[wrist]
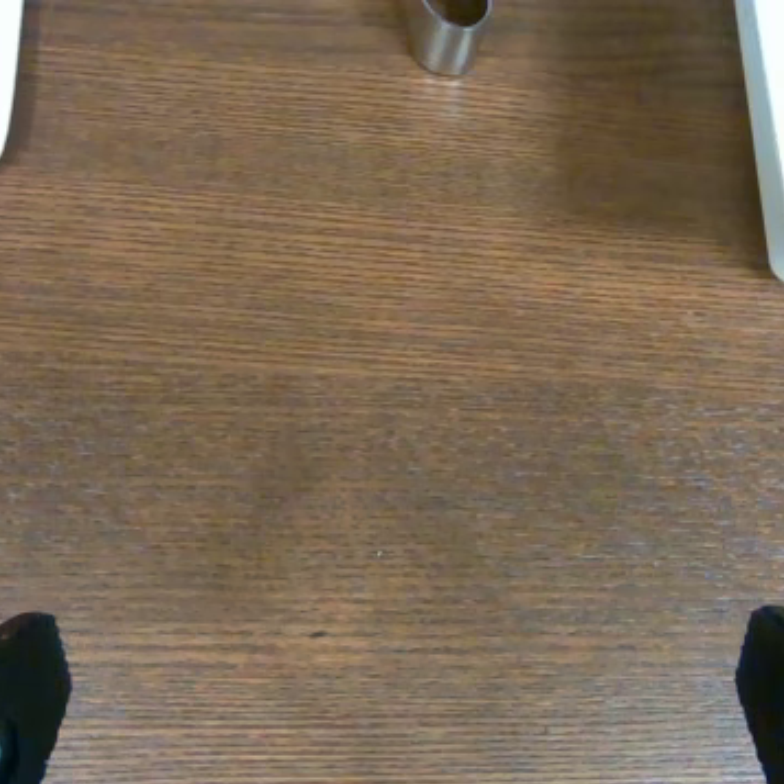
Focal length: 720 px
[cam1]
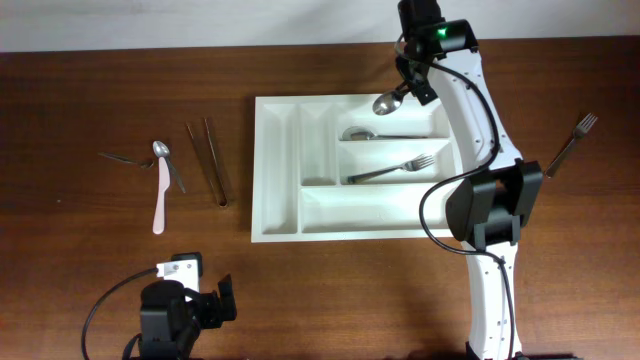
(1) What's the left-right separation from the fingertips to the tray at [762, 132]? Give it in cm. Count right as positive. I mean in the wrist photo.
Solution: 8.4
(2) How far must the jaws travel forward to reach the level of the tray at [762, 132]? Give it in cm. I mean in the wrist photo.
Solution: 10.6
